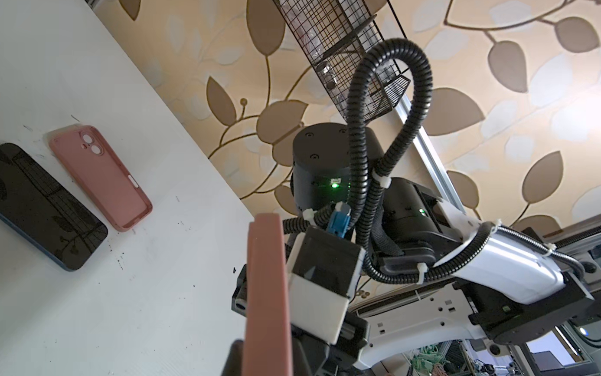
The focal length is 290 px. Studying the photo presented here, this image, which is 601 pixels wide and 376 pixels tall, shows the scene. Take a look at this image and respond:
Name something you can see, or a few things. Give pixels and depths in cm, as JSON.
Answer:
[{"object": "pink phone case", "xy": [264, 287], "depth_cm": 7.6}, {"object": "dark phone", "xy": [31, 205], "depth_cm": 28.9}, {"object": "empty case", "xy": [102, 177], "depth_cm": 38.4}]

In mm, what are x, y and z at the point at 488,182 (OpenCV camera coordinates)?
(411, -11, 702)

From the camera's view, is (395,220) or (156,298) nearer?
(395,220)

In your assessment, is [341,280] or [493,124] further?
[493,124]

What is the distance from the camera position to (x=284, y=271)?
3.15 inches

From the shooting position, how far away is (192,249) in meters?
0.484

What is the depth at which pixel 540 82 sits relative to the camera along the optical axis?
0.611 meters

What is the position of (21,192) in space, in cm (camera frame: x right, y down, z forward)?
(-30.9, 0.5, 28.6)

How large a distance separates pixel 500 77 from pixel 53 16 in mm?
812

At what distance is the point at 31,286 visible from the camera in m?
0.263

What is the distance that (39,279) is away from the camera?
0.893ft

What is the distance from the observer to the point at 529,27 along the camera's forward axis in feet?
1.886

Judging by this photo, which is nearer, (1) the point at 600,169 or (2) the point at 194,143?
(2) the point at 194,143

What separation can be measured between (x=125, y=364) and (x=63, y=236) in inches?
6.14

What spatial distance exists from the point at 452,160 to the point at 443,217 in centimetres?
43.8

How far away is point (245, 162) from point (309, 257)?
0.611 m

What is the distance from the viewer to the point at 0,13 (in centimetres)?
36.3

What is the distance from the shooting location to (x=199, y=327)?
42.4 cm
